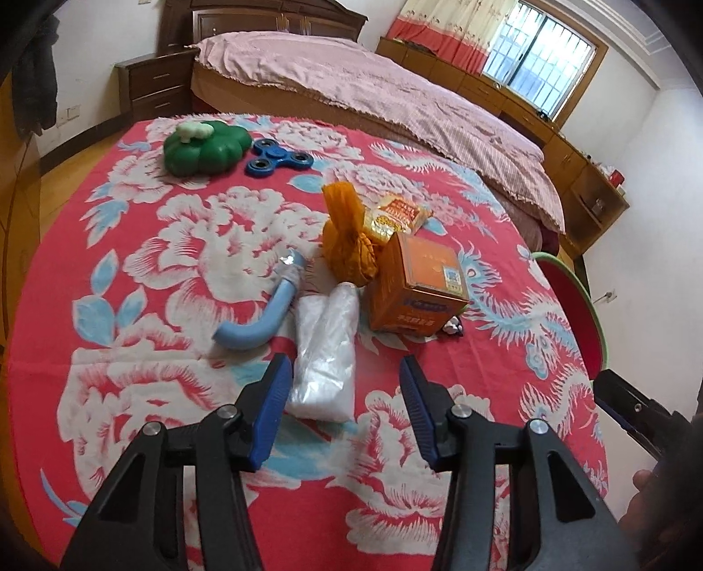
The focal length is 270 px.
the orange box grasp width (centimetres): 5.7
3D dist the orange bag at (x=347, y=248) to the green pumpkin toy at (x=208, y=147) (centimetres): 16.6
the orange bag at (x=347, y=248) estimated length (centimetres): 6.5
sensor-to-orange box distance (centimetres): 13.6
